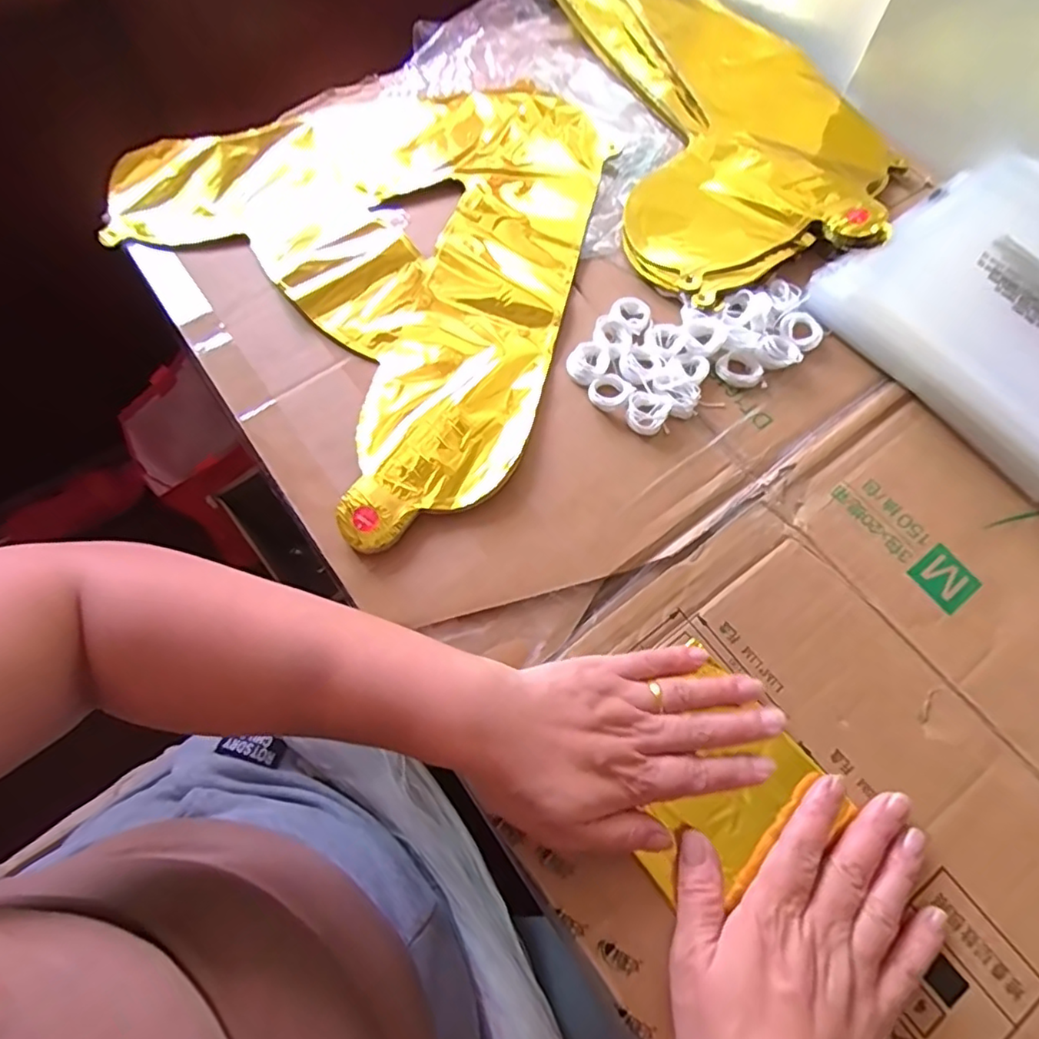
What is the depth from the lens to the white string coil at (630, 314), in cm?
42.6
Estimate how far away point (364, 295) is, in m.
0.45
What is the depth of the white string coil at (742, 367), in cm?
41.4
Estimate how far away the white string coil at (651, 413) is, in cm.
40.0
